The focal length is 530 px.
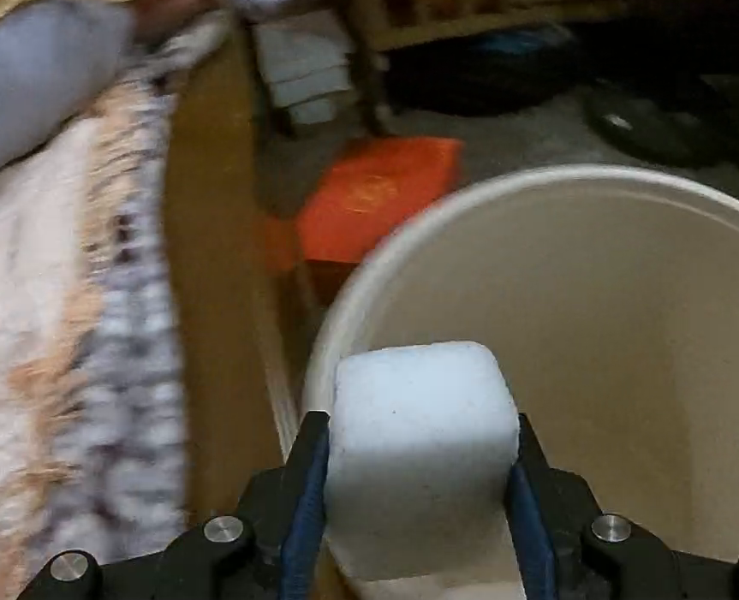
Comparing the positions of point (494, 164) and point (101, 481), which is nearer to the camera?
point (101, 481)

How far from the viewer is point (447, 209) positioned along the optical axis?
26.3cm

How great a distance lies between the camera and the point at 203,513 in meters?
0.188

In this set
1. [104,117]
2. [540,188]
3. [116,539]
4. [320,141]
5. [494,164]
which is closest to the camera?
[116,539]

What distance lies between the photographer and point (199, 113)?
41.0 cm

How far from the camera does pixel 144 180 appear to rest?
344 millimetres

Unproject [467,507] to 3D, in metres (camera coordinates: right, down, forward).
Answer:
(0.021, 0.045, 0.107)

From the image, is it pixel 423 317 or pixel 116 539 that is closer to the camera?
pixel 116 539

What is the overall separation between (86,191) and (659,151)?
973mm

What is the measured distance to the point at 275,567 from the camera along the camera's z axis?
7.5 centimetres

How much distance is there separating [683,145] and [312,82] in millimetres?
783

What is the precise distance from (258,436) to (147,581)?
137mm

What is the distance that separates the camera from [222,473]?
0.199m

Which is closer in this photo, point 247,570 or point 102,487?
point 247,570

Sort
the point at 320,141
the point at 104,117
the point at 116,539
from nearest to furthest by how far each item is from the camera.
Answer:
the point at 116,539
the point at 104,117
the point at 320,141

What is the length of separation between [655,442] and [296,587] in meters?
0.367

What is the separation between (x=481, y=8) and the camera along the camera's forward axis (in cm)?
94.4

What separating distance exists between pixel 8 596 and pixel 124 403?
0.362 feet

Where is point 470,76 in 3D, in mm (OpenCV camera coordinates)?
(206, -468, 1024)

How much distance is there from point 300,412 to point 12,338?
0.201m

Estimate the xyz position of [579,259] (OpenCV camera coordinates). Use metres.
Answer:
(0.123, -0.024, 0.294)

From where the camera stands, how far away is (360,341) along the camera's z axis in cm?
23.0

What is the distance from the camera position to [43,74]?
388 millimetres
